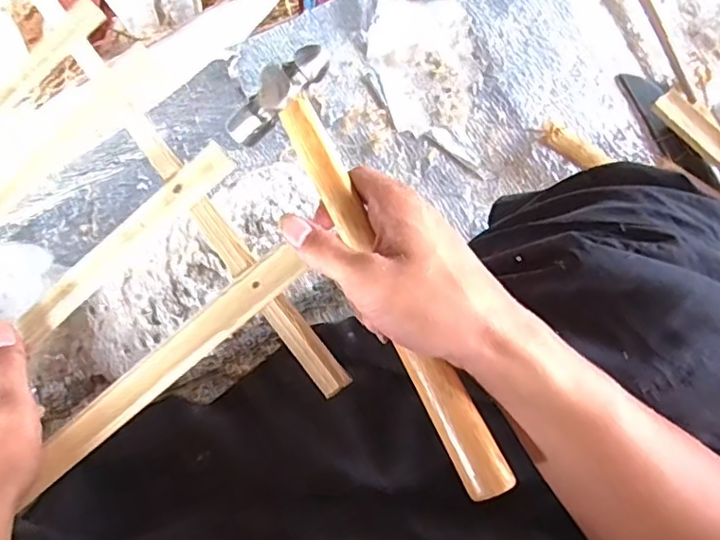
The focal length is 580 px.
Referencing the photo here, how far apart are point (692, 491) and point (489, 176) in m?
0.337

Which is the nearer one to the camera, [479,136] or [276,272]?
[276,272]

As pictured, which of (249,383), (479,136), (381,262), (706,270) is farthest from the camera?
(479,136)

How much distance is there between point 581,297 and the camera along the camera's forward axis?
0.320m

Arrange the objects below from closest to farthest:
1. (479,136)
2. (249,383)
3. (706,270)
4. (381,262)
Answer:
(381,262)
(706,270)
(249,383)
(479,136)

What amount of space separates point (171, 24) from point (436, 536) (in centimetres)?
101.8

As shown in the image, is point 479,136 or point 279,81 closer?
point 279,81

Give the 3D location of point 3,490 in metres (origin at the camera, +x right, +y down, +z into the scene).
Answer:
(-0.212, 0.131, 0.347)

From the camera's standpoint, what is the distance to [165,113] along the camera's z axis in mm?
585

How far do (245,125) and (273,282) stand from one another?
0.329ft

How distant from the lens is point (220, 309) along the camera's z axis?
0.362 m

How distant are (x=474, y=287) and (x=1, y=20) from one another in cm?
113.6

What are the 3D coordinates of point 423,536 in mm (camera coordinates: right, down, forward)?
(37, 156, 343)

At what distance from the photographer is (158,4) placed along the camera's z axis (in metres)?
1.028

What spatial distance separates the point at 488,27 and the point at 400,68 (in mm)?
96

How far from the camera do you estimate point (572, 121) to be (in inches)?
21.70

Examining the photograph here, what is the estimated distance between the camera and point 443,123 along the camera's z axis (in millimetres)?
561

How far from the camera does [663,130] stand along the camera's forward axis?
0.529 m

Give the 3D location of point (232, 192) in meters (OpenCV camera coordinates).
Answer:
(-0.100, -0.061, 0.458)

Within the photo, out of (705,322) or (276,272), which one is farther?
(276,272)

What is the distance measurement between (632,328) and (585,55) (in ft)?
1.150

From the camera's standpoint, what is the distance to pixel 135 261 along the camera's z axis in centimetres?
44.7

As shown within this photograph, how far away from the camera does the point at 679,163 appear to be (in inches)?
20.81
